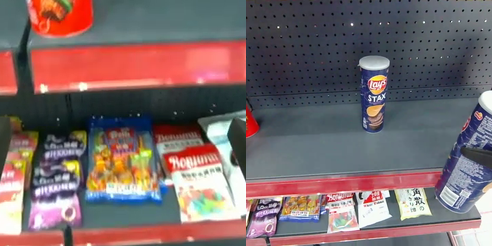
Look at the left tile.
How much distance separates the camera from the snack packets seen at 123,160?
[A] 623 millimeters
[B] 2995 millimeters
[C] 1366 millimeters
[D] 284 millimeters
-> [A]
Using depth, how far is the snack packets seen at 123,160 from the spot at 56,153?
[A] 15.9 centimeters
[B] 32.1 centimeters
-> [A]
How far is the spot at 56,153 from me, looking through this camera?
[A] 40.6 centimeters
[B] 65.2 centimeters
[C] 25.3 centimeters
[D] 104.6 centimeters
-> [B]
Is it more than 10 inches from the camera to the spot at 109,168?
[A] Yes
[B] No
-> [A]
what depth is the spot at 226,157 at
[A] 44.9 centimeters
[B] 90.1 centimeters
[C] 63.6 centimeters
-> [C]
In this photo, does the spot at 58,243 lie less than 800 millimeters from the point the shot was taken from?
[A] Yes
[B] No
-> [A]
